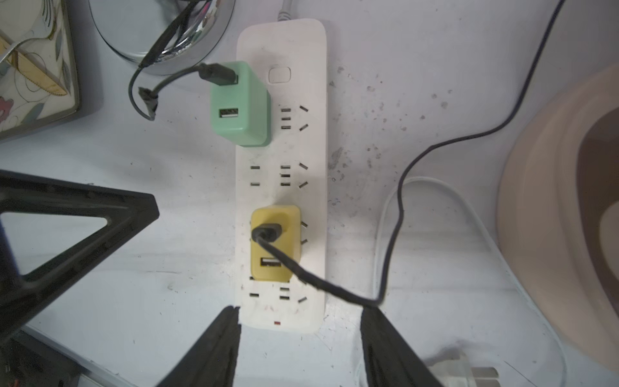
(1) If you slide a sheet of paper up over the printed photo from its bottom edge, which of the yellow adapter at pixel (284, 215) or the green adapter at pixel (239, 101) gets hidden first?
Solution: The yellow adapter
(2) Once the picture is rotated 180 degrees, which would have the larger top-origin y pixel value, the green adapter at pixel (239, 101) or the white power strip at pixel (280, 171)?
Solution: The green adapter
